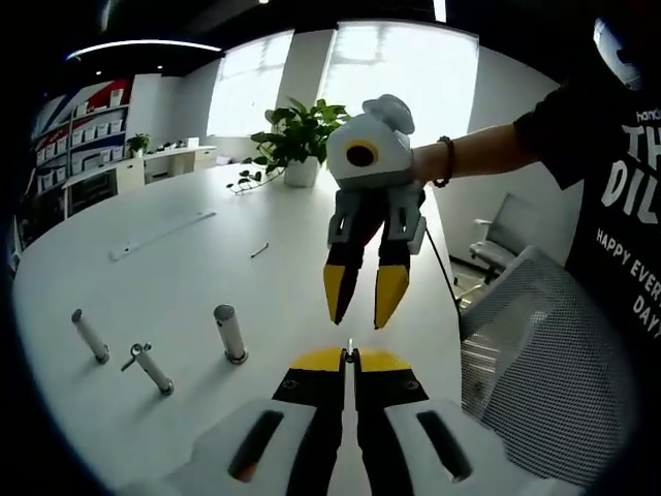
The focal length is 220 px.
What distance separates pixel (217, 89) from the camera?
[1] 1662mm
[2] 2729mm
Answer:
[2] 2729mm
What distance separates pixel (240, 399) from the camera?
[1] 147mm
[2] 70mm
[3] 33mm
Answer:
[1] 147mm
What distance separates pixel (458, 81) from the camera?
[1] 2834mm
[2] 1590mm
[3] 5054mm
[4] 892mm
Answer:
[2] 1590mm
What distance separates pixel (403, 171) from the camera?
[1] 85mm
[2] 361mm
[3] 176mm
[4] 42mm
Answer:
[3] 176mm
What distance separates pixel (276, 193) from the camera?
[1] 230mm
[2] 698mm
[3] 400mm
Answer:
[2] 698mm
